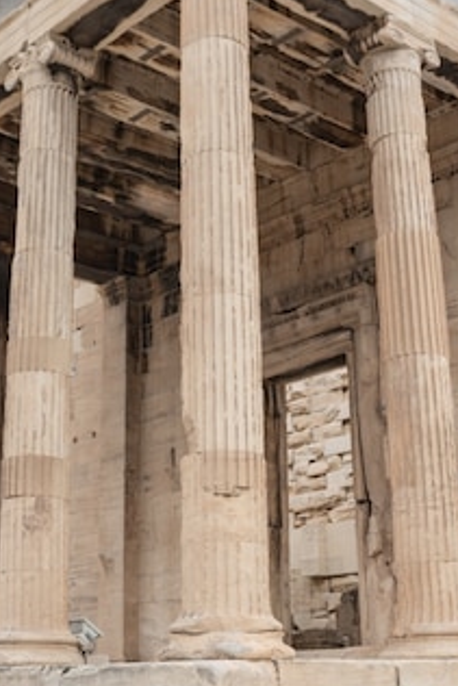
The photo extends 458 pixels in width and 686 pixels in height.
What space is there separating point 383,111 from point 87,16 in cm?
346

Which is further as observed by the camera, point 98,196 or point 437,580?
point 98,196

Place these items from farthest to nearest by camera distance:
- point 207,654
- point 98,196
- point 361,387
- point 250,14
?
1. point 98,196
2. point 361,387
3. point 250,14
4. point 207,654

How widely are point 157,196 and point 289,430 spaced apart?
6.09m

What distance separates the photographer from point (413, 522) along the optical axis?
1115cm

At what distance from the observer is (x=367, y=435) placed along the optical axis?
50.6ft

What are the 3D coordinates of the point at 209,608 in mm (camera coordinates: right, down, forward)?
(-156, 2109, 8960)

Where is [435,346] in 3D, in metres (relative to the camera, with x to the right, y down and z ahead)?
(2.13, 0.03, 11.71)

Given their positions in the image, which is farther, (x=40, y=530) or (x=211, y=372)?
(x=40, y=530)

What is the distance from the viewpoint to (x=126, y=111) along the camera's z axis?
53.0 ft

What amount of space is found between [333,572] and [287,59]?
9769mm

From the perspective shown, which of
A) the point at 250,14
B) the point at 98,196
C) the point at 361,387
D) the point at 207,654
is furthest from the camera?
the point at 98,196

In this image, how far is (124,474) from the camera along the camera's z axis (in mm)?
18902

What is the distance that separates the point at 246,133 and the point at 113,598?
404 inches

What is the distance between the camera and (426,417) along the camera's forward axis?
11.4 m

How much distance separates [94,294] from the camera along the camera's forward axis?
20.9 meters

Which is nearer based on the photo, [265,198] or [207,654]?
[207,654]

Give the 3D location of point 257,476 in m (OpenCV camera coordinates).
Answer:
(0.23, 1.11, 9.44)

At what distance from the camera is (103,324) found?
20.5 metres

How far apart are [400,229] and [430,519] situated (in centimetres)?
308

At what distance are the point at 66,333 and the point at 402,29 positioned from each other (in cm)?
507

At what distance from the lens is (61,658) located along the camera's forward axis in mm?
10880

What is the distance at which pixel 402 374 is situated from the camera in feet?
38.2
